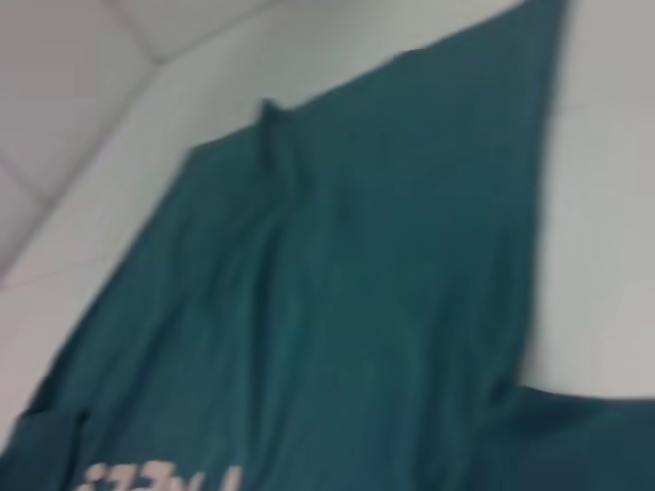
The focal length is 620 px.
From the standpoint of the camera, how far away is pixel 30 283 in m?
0.90

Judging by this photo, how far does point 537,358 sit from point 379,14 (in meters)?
0.61

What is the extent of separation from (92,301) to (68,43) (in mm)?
614

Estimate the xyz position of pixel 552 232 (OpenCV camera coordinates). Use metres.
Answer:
(0.136, -0.010, 0.388)

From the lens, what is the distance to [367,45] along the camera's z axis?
0.77 m

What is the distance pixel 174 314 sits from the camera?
1.883 ft

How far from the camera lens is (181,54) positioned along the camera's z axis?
1.28 metres

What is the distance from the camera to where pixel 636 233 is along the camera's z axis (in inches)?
13.90

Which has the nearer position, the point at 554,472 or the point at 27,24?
the point at 554,472

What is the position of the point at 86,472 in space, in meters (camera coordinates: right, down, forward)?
(-0.192, 0.175, 0.489)

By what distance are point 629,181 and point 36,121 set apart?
1002mm

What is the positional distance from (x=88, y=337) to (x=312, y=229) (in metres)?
0.28

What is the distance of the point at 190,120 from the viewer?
0.98 meters

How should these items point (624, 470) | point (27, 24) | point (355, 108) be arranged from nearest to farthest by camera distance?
point (624, 470), point (355, 108), point (27, 24)

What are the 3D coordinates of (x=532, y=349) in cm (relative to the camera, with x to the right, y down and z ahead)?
(10.9, 5.5, 34.0)

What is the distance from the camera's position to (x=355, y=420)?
1.213ft

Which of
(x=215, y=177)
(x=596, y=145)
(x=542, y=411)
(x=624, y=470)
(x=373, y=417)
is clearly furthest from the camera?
(x=215, y=177)

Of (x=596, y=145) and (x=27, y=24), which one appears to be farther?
(x=27, y=24)

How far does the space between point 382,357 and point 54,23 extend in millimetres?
999

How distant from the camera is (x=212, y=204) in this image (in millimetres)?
701

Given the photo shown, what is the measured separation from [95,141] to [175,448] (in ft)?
2.83

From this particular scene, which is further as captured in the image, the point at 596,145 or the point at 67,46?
the point at 67,46

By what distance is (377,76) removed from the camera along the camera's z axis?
0.68 m
